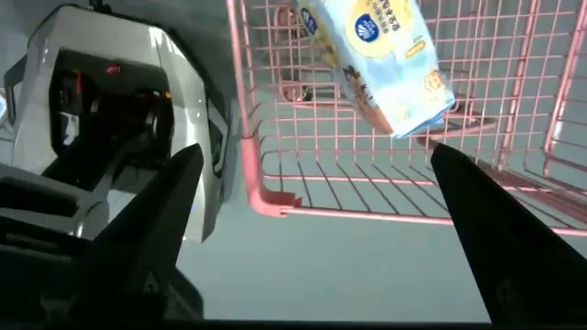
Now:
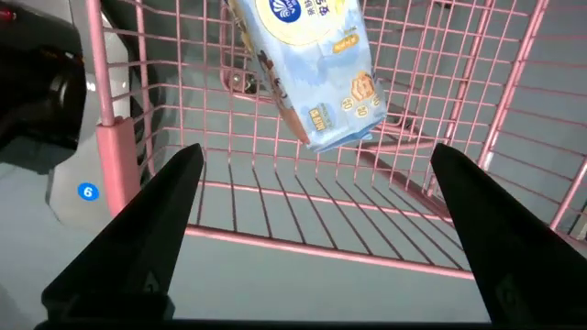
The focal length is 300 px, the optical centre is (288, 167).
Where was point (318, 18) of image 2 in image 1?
[392, 34]
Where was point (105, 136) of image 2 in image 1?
[248, 146]
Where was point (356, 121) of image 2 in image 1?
[430, 109]
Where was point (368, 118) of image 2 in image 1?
[440, 105]
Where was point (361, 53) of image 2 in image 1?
[429, 55]
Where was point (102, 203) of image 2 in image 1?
[192, 214]
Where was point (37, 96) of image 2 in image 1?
[136, 131]
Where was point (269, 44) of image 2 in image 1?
[356, 60]
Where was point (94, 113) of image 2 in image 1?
[181, 138]
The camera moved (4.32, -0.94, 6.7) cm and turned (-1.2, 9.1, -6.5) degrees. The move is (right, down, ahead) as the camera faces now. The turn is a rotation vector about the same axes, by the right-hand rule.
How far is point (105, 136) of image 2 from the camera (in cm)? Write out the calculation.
Same point in image 1: (248, 146)
Lens distortion: small
Corrected for the turn = (248, 146) rotated by (1.2, -9.1, 6.5) degrees = (201, 132)
Disparity in x = 201 - 105 = 96 px
Pixels from centre = 201 - 288 = -87 px
Depth = (focal length * move right - pixels from centre * move ahead) / disparity = (300 * 4.32 - (-87) * 6.7) / 96 = (1296 - (-582.9)) / 96 = 1878.9 / 96 = 19.6 cm
